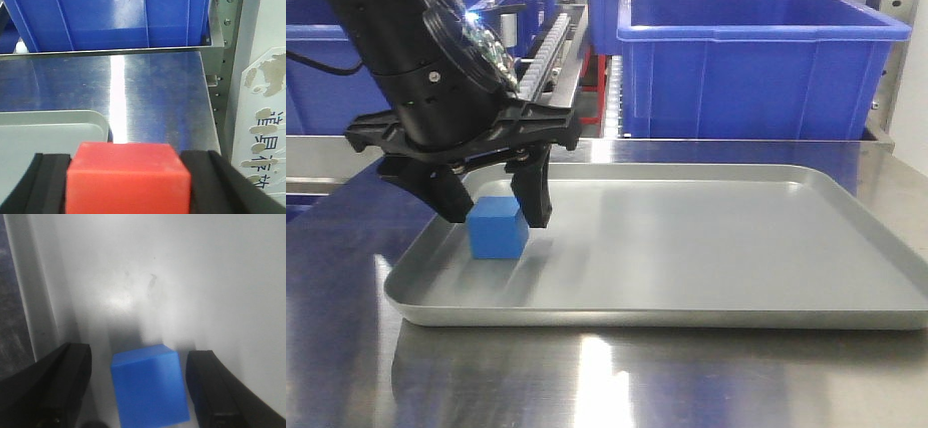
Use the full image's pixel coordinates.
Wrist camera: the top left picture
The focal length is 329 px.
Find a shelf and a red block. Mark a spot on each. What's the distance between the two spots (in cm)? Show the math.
Shelf: pixel (111, 53), depth ≈ 53.1 cm
Red block: pixel (125, 203), depth ≈ 8.9 cm
Difference in the image plane ≈ 8.6 cm
Depth difference = 53.1 − 8.9 = 44.2 cm
Distance = √(difference in the image plane² + depth difference²) = √(8.6² + 44.2²) = 45.0 cm
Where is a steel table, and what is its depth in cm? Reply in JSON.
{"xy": [77, 83], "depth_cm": 49.4}
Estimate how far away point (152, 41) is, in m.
0.556
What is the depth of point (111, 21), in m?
0.529
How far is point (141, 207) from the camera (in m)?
0.089
